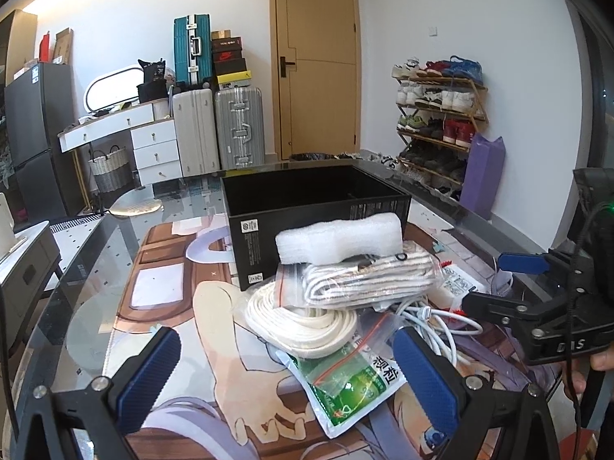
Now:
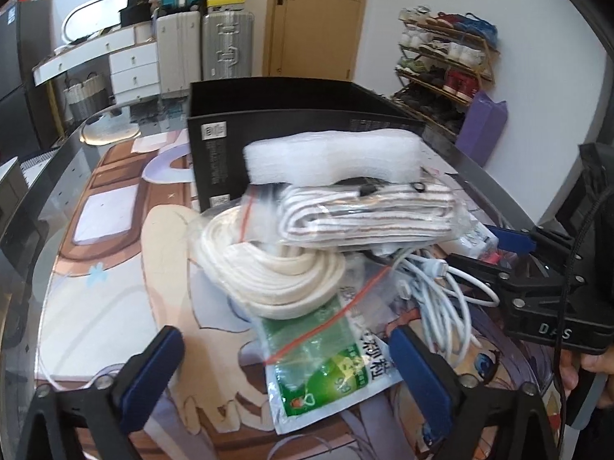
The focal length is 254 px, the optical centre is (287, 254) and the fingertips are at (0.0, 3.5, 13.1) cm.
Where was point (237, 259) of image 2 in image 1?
[278, 320]
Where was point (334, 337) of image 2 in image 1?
[353, 365]
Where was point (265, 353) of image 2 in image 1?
[302, 383]
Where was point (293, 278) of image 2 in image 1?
[320, 330]
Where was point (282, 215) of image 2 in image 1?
[305, 287]
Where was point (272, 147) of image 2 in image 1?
[295, 237]
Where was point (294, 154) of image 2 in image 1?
[311, 242]
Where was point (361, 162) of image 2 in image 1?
[358, 244]
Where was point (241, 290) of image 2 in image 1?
[285, 341]
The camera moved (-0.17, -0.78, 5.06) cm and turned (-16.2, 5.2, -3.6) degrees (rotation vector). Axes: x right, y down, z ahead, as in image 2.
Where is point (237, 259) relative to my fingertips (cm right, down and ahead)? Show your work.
Match in image 1: (278, 320)
Lens distortion: too large to triangulate
Depth: about 11.7 cm
Right of the camera = (x - centre x) * depth / focal length = (237 - 287) * 11.7 / 254 = -2.3 cm
Down from the camera = (y - centre y) * depth / focal length = (259 - 254) * 11.7 / 254 = 0.2 cm
Offset = (right, down, depth) - fingertips = (-2.3, 0.2, 11.7) - (0.0, 3.5, 13.1) = (-2.3, -3.3, -1.4) cm
Between the fingers? no
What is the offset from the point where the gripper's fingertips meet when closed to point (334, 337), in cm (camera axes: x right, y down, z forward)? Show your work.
Match in image 1: (353, 365)
Lens distortion: too large to triangulate
Depth: about 10.9 cm
Right of the camera: about 2.1 cm
Down from the camera: about 3.7 cm
Offset = (right, down, depth) - fingertips = (2.1, 3.7, 10.9) - (0.0, 3.5, 13.1) = (2.1, 0.2, -2.2) cm
Between the fingers? maybe
